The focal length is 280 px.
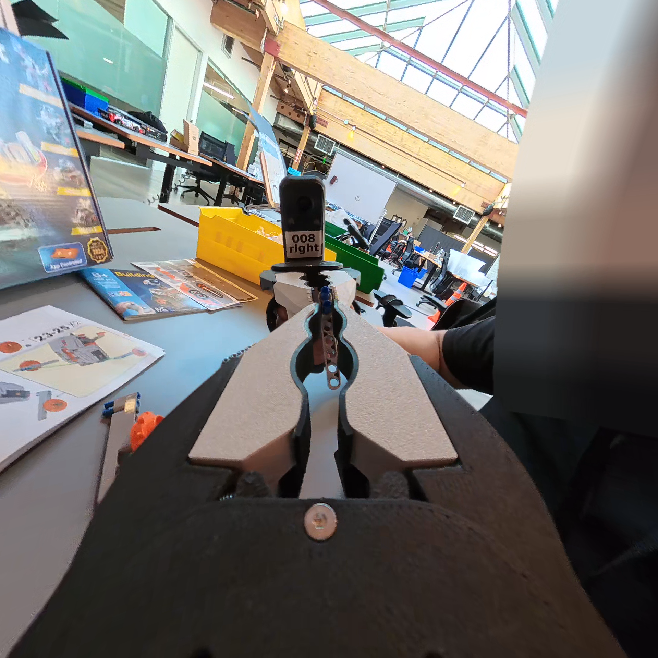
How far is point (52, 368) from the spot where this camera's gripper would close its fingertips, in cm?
25.1

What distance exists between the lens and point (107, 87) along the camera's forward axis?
4031 millimetres

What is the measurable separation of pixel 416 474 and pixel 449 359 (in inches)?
15.56

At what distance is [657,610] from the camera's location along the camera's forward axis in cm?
15.6

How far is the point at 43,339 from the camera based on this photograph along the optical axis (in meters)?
0.254

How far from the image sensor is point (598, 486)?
20.5 centimetres

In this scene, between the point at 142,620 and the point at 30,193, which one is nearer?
the point at 142,620

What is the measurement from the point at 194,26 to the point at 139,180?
326.8 cm

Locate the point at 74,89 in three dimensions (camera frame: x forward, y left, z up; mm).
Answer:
(1892, 1747, 1643)

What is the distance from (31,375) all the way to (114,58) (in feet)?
20.115

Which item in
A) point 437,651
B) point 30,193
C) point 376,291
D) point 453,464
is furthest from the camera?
point 376,291

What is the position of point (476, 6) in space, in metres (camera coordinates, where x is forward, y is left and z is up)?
(4.783, -2.550, 5.590)

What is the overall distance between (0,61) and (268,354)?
408mm

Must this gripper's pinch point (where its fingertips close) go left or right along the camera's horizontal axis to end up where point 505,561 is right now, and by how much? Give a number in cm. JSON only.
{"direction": "right", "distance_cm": 2.9}

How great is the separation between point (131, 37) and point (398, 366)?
6.563 m

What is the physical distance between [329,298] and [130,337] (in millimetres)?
264

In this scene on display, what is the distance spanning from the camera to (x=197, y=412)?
76mm

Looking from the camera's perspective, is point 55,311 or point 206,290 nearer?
point 55,311

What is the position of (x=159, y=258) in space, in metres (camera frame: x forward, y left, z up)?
(0.507, 0.312, 0.129)

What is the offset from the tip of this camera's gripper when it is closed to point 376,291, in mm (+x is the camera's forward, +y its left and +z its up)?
(1000, -200, 141)

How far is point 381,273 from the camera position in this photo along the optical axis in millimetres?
928

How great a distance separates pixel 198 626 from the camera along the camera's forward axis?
1.54 inches

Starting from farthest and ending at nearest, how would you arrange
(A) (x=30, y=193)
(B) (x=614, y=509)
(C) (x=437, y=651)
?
(A) (x=30, y=193) → (B) (x=614, y=509) → (C) (x=437, y=651)

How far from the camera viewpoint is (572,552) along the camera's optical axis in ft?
0.654

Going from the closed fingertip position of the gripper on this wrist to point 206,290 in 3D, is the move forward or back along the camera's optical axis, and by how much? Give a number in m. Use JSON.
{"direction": "forward", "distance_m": 0.316}

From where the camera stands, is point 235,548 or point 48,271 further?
point 48,271

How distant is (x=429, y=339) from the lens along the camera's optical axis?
0.443 m
